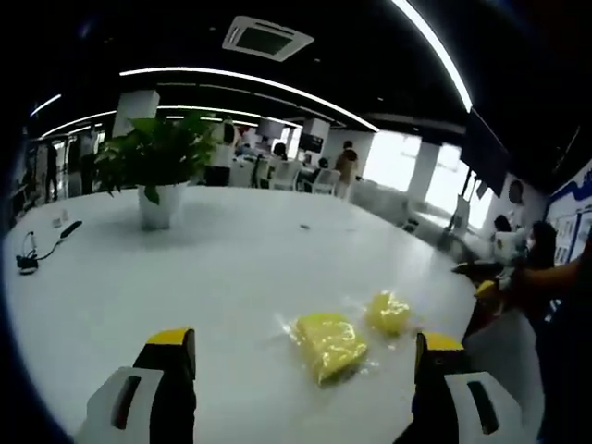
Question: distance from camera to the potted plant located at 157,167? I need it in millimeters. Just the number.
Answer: 339

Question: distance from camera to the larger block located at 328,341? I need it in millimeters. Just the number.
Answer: 220

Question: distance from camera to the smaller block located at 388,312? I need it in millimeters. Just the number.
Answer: 298

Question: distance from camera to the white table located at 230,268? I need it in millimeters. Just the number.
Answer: 373

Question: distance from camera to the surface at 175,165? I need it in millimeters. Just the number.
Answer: 377

